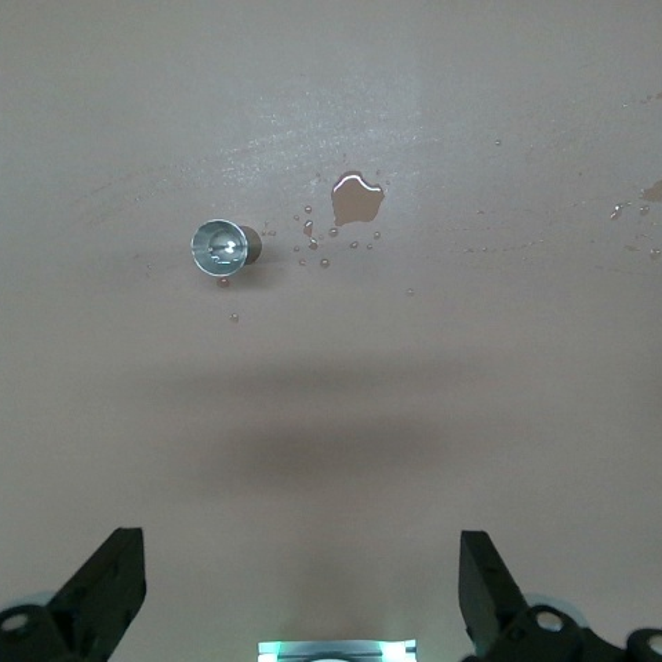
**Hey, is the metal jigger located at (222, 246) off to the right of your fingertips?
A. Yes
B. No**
B

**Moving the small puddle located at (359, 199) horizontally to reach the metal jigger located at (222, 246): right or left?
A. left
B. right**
A

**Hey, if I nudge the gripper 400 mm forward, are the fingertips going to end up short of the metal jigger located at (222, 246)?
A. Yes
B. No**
B

